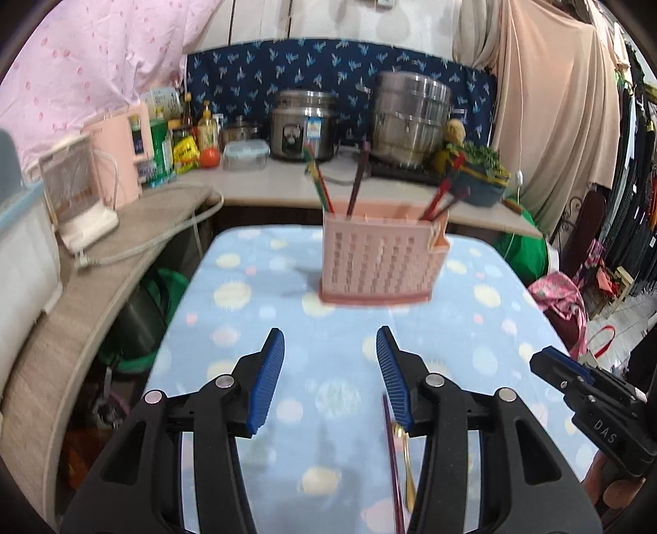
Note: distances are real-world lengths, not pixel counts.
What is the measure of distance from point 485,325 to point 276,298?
0.34 metres

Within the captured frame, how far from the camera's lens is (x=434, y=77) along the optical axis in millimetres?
827

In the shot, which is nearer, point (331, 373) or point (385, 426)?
point (385, 426)

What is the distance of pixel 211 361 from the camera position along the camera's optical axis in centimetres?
28.2

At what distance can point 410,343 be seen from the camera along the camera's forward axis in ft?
1.08

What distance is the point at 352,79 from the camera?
0.86m

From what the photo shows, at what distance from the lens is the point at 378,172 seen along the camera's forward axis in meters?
0.76

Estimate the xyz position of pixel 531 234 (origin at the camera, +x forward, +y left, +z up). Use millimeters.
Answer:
(653, -692, 109)

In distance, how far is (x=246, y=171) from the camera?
73.8 centimetres

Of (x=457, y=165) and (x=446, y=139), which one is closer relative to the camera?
(x=457, y=165)

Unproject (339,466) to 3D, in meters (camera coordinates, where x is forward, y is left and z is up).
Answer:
(0.197, -0.010, -0.203)

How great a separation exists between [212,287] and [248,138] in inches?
29.81

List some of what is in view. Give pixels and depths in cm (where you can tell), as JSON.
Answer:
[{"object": "cloth-covered desk", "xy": [255, 288], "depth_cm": 39.8}, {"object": "gold-coloured spoon", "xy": [410, 493]}, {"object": "pink perforated utensil caddy", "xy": [376, 267], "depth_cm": 34.4}]

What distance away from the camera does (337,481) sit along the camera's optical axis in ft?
0.60

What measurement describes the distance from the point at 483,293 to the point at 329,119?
28.17 inches

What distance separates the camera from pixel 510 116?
0.77 metres

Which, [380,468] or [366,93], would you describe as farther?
[366,93]

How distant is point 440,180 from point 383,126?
0.877ft
